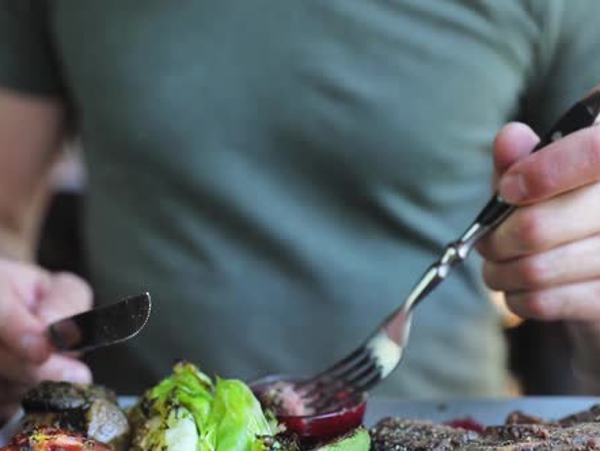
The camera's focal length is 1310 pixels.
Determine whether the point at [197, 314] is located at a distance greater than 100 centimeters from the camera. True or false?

False.

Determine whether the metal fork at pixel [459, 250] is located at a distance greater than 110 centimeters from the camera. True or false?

False.

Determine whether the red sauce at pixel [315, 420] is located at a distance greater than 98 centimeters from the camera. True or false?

False.

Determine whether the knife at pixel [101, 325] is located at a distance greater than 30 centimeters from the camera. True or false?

True.

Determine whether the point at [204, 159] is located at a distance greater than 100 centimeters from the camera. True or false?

False.

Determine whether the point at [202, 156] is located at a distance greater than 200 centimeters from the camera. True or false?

False.

